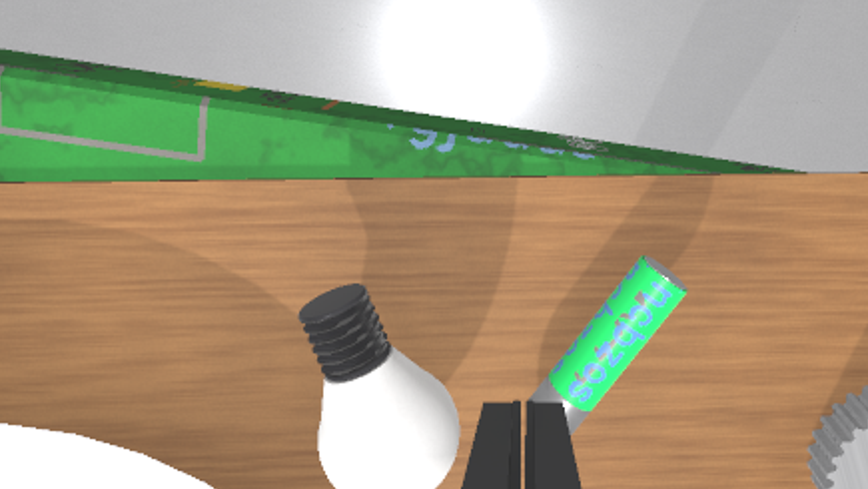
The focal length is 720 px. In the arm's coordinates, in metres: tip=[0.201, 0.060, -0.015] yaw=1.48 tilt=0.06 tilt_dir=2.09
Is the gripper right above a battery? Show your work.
Battery: pixel (611, 340)
Spot straight below the gripper: (515, 315)
Offset right in the image ≈ 0.023 m
Offset up in the image ≈ 0.000 m
Image right, in the arm's axes = (cos(yaw), sin(yaw)) = (cos(1.48), sin(1.48)) = (0.091, 0.996)
Image up, in the arm's axes = (-sin(yaw), cos(yaw)) = (-0.996, 0.091)
Move = offset right × image right + offset up × image up = 0.023 × (0.091, 0.996) + 0.000 × (-0.996, 0.091) = (0.002, 0.023) m
Goal = tip + move = (0.201, 0.060) + (0.002, 0.023) = (0.203, 0.083) m
Distance to move = √(0.002² + 0.023²) = 0.023 m
Lined up (within 0.02 m)? 0.023 ≥ 0.02, so no
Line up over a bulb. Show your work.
Bulb: pixel (376, 406)
Spot straight below the gripper: (515, 315)
Offset right in the image ≈ -0.032 m
Offset up in the image ≈ -0.008 m
Image right, in the arm's axes = (cos(yaw), sin(yaw)) = (cos(1.48), sin(1.48)) = (0.091, 0.996)
Image up, in the arm's axes = (-sin(yaw), cos(yaw)) = (-0.996, 0.091)
Move = offset right × image right + offset up × image up = -0.032 × (0.091, 0.996) + (-0.008) × (-0.996, 0.091) = (0.005, -0.033) m
Goal = tip + move = (0.201, 0.060) + (0.005, -0.033) = (0.206, 0.027) m
Distance to move = √(0.005² + (-0.033)²) = 0.033 m
Lined up already (within 0.02 m)? 0.033 ≥ 0.02, so no
